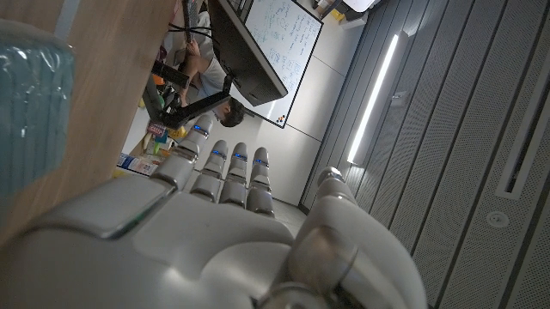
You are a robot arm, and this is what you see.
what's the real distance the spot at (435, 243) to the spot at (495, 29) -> 126 cm.
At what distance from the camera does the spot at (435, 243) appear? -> 112 cm.
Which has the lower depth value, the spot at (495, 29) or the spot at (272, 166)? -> The spot at (495, 29).
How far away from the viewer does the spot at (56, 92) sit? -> 16 cm.
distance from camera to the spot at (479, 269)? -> 94 cm.
